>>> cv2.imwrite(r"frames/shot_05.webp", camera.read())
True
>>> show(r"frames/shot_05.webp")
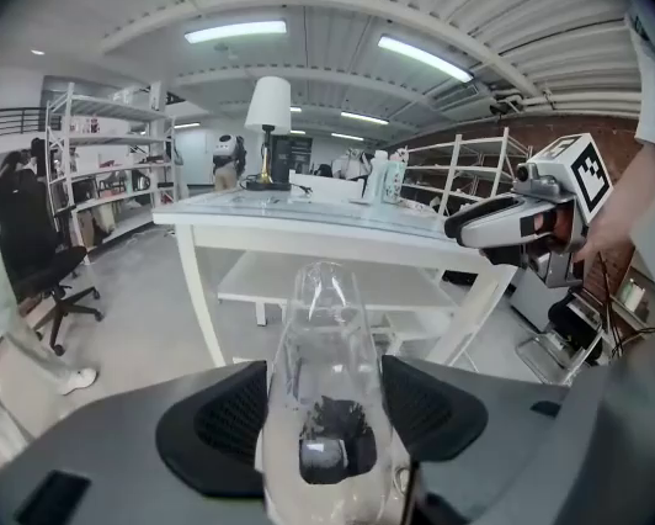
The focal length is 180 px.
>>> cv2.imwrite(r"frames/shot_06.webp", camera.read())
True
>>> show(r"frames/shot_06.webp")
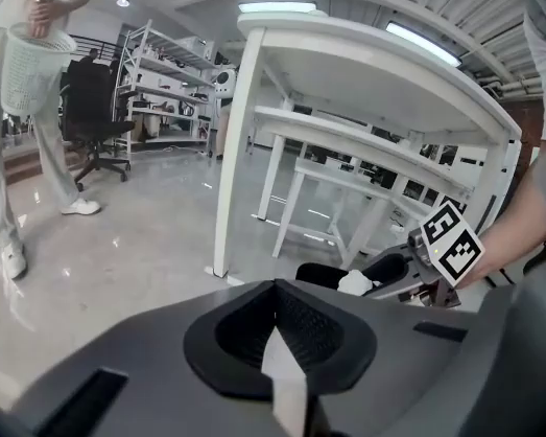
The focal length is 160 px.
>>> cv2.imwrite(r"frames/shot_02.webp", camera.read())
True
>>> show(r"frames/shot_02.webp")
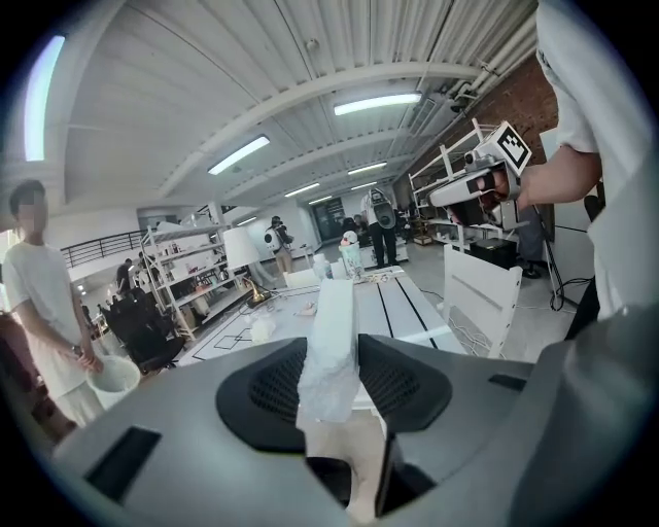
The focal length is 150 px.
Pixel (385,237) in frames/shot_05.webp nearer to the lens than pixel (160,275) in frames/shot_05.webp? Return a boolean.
true

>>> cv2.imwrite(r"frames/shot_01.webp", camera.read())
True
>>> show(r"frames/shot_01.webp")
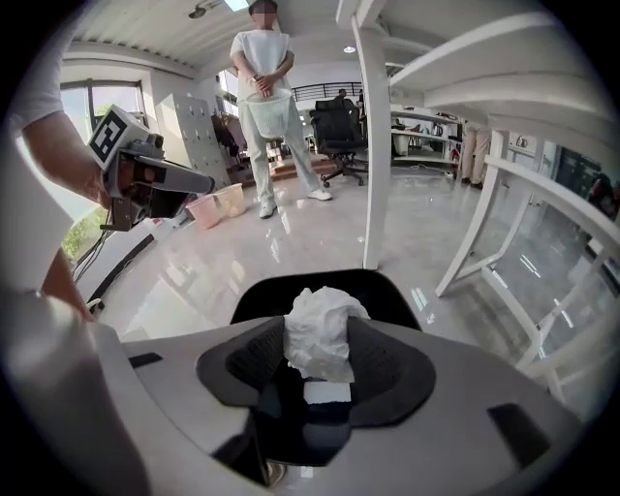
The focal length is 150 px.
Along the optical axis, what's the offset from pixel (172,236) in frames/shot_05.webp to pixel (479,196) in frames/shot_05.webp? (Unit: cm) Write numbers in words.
fifty-four centimetres

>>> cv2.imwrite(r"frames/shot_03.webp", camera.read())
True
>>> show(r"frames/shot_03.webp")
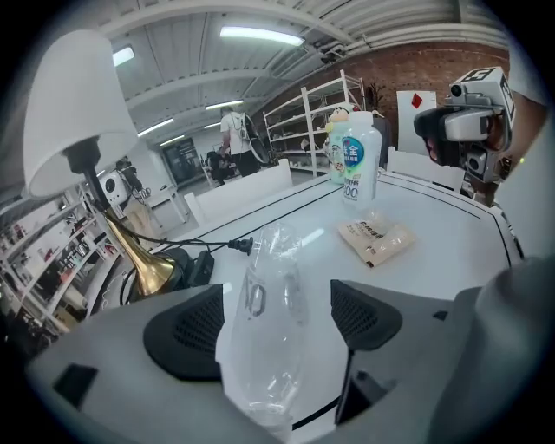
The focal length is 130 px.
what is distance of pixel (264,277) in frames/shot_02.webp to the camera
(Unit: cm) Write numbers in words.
four hundred forty-two centimetres

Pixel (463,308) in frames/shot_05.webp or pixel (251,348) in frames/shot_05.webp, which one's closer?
pixel (463,308) in frames/shot_05.webp

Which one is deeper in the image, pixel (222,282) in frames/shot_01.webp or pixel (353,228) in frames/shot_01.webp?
pixel (353,228) in frames/shot_01.webp

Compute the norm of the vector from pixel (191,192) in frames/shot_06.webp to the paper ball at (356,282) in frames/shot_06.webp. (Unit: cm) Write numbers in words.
one hundred twenty-one centimetres

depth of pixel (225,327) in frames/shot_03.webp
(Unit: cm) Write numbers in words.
eleven centimetres

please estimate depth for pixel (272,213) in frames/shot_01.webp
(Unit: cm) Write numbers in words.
one hundred seventeen centimetres

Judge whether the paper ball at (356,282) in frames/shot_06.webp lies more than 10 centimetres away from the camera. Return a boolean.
true

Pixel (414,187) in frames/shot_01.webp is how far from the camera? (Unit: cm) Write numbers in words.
one hundred twenty-eight centimetres

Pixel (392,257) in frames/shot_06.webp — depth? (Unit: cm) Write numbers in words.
twenty-three centimetres

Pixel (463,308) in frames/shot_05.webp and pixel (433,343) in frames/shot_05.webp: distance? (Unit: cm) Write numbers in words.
eighty-one centimetres

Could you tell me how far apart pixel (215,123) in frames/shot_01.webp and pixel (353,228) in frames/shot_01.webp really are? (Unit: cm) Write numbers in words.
three hundred forty-five centimetres

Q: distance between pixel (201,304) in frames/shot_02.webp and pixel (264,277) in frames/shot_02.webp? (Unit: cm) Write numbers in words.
two hundred thirteen centimetres

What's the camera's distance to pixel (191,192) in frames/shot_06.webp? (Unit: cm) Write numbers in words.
one hundred twelve centimetres

